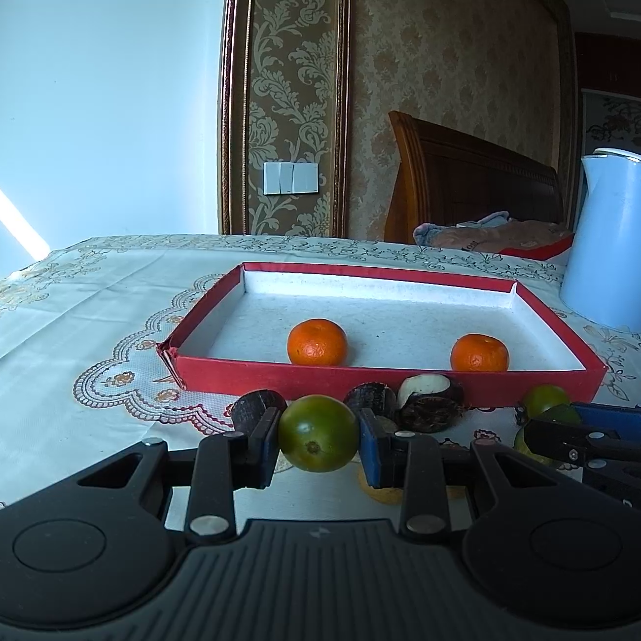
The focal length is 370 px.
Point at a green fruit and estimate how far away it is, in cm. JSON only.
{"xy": [318, 428], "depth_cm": 13.2}
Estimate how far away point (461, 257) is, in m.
0.611
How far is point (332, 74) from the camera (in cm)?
91.8
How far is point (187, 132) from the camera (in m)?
0.797
